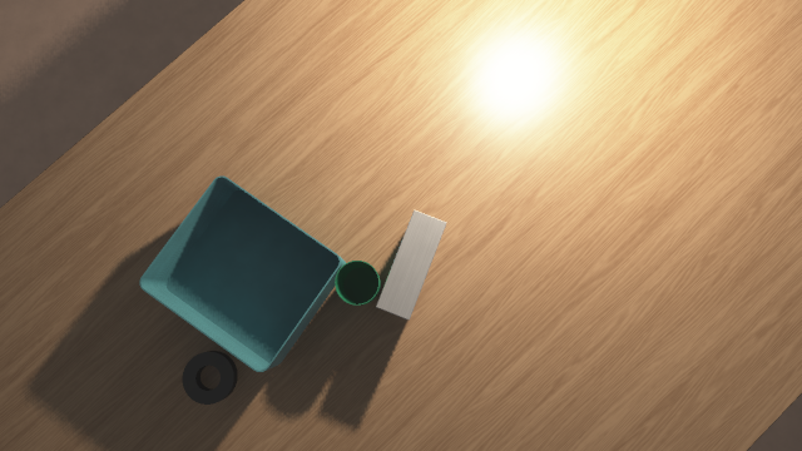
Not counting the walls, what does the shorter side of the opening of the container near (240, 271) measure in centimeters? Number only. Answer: 16.6
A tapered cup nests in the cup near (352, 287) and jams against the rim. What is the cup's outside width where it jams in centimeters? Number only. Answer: 5.2
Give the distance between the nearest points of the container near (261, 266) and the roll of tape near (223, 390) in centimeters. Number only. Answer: 2.2
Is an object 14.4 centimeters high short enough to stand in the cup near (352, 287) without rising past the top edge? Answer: no
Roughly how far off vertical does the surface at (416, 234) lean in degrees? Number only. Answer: 90
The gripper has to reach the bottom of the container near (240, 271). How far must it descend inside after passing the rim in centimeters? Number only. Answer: 8.1
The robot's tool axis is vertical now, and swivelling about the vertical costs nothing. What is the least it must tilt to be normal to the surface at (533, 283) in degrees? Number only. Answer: 0
